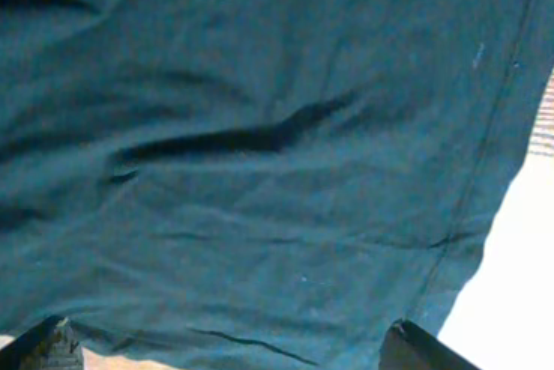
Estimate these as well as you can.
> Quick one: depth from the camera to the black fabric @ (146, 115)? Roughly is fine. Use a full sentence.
The distance from the camera to the black fabric is 246 mm.
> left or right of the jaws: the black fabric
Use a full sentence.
For alignment with the black fabric, the direction of travel is left.
